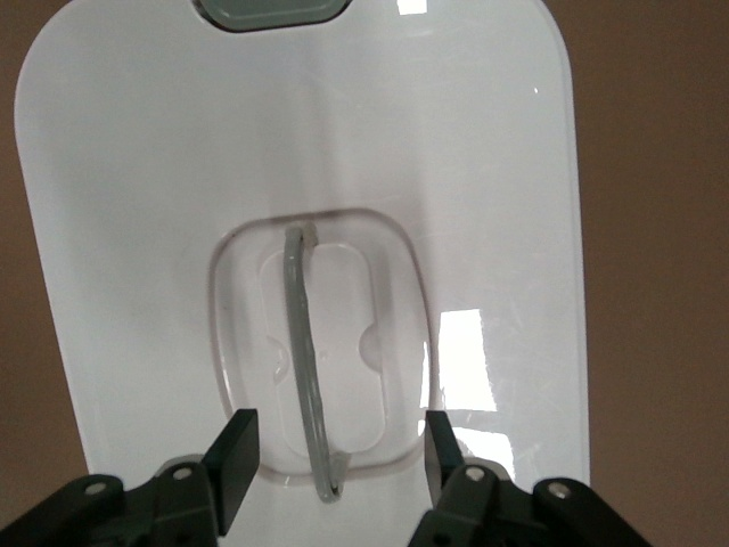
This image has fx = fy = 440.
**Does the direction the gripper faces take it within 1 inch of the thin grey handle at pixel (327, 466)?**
Yes

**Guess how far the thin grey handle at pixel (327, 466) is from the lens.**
Approximately 6.9 inches

